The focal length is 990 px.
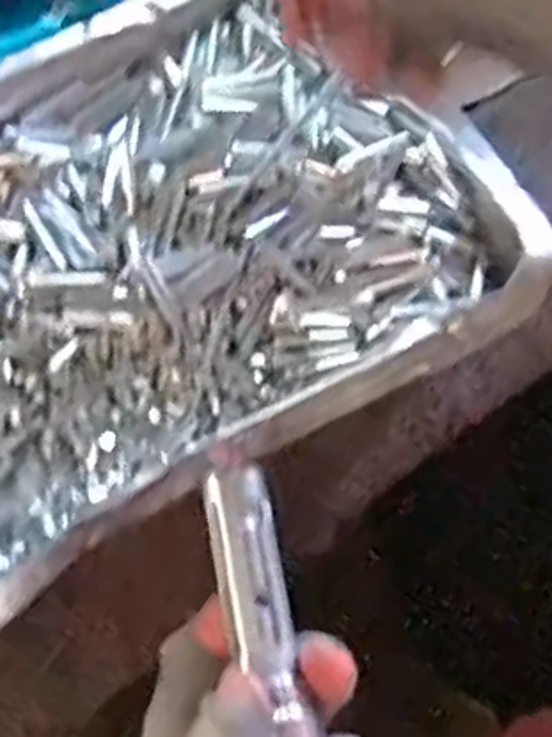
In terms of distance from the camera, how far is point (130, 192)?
0.35 m

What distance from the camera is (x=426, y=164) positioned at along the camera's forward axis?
362 mm

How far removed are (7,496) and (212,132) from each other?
0.15m

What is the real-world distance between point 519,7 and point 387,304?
108 millimetres

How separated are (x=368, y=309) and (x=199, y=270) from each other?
0.06 meters

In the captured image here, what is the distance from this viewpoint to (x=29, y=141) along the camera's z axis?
35.6 cm

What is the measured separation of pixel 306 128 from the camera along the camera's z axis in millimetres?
360

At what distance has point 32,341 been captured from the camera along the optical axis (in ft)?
1.09

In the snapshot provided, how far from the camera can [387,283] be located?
34.6 centimetres

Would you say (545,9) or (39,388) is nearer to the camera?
(545,9)

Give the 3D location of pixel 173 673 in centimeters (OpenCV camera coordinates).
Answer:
(-3.0, 8.7, 27.9)

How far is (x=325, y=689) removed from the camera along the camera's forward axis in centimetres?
26.1

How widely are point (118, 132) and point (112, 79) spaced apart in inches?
0.94

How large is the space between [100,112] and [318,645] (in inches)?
8.23

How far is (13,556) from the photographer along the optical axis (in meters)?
0.30

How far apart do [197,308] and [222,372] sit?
24 mm

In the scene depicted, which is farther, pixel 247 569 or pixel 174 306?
pixel 174 306

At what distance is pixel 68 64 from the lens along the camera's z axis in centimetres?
37.3

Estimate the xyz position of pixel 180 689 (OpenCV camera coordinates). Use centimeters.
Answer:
(-2.7, 9.1, 27.6)

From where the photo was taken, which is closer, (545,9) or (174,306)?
(545,9)

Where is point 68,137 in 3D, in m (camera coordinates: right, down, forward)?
(-0.075, -0.083, 0.359)
